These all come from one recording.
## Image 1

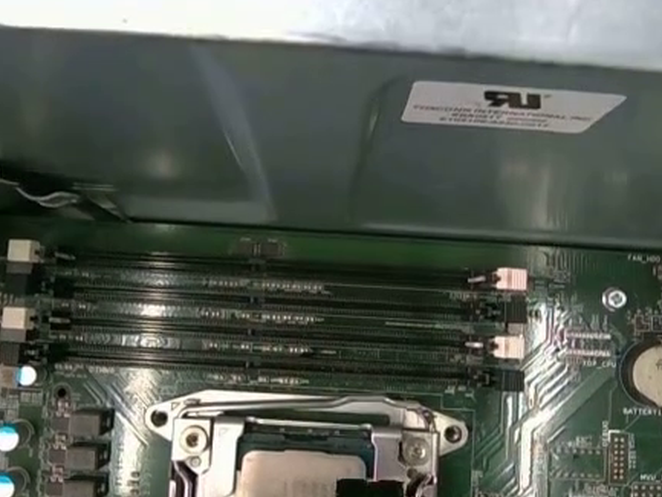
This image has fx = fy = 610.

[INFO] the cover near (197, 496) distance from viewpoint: 18.3 cm
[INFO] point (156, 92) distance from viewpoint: 9.7 cm
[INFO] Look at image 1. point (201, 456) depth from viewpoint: 18.7 cm
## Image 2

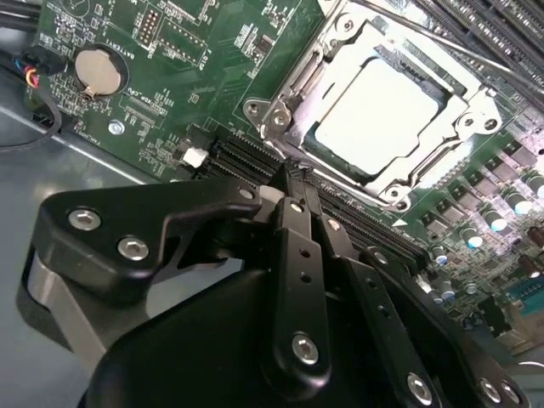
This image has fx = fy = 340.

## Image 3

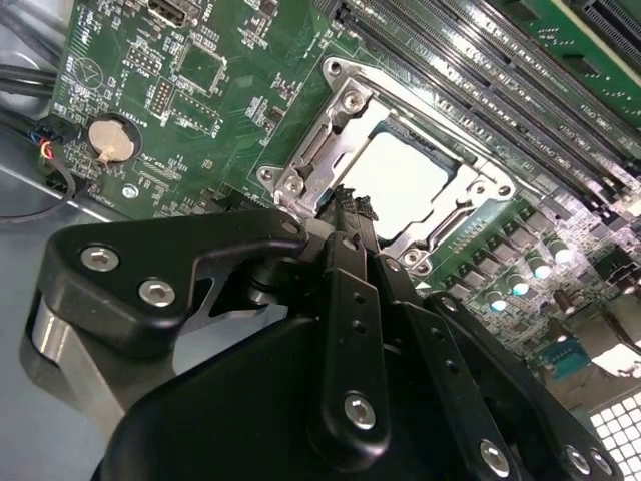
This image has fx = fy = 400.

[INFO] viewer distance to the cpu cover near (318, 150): 17.0 cm
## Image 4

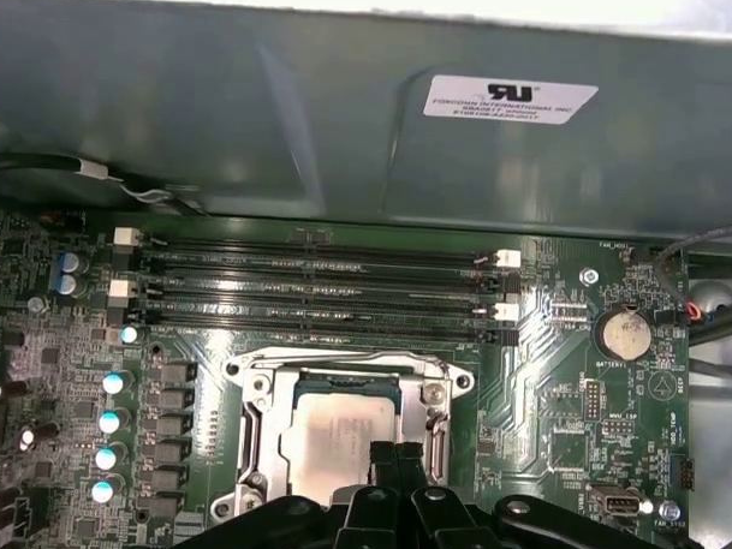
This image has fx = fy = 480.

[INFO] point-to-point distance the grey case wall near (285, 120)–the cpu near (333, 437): 12.4 cm
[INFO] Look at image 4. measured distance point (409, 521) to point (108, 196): 15.9 cm
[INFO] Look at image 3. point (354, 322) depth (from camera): 8.4 cm
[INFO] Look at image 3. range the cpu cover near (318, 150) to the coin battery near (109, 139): 9.3 cm
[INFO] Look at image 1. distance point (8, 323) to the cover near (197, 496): 7.7 cm
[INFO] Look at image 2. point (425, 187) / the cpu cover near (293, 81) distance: 8.8 cm
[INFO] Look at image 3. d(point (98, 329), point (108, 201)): 15.3 cm
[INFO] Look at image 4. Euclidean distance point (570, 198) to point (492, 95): 7.8 cm
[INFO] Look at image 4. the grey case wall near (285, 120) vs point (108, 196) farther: Point (108, 196)
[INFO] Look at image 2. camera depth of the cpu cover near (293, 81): 14.4 cm
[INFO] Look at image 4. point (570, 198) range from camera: 15.5 cm
